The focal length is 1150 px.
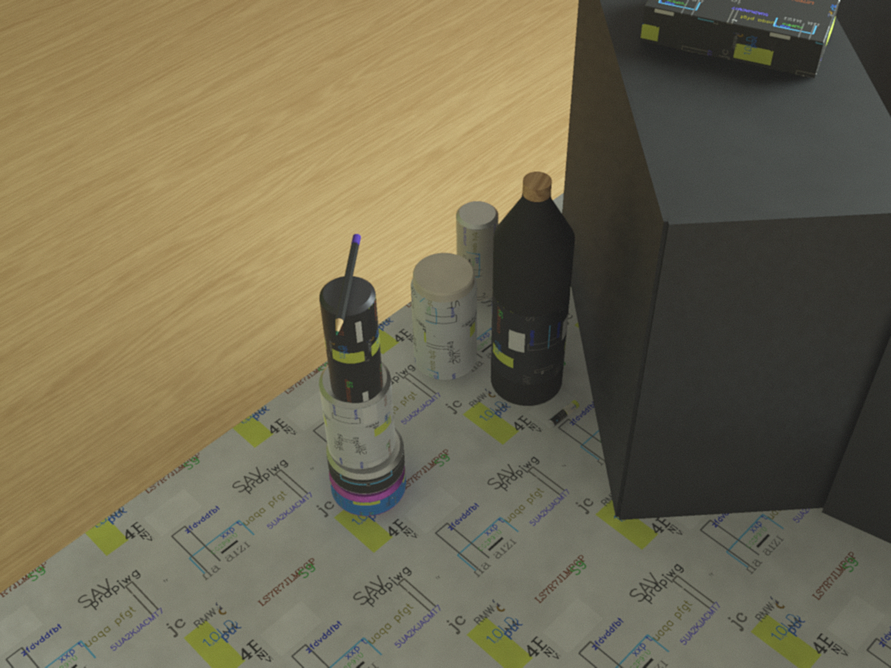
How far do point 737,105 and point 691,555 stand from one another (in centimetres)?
48.2

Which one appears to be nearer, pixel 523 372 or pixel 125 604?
pixel 125 604

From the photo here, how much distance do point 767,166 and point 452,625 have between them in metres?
0.553

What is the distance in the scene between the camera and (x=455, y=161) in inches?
120.24

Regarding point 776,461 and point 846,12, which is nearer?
point 776,461

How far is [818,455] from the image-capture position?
1203 mm

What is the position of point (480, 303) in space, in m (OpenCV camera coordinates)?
(0.046, -0.040, 1.502)

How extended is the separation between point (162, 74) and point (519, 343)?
2367 mm

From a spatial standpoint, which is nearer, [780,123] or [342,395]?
[780,123]

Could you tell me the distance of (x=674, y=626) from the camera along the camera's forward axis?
117.9cm

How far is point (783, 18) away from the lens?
42.97 inches

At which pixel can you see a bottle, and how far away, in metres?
(531, 296), 1.246 metres

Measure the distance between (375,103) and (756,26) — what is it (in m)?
2.238

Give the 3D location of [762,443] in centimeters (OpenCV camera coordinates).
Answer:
(32.6, 11.2, 118.2)

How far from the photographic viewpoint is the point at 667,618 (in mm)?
1185

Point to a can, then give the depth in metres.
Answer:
(358, 425), 1.175 metres

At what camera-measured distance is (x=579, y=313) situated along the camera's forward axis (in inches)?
57.37

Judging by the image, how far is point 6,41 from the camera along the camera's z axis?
137.16 inches

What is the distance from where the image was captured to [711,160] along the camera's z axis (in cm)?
101.0
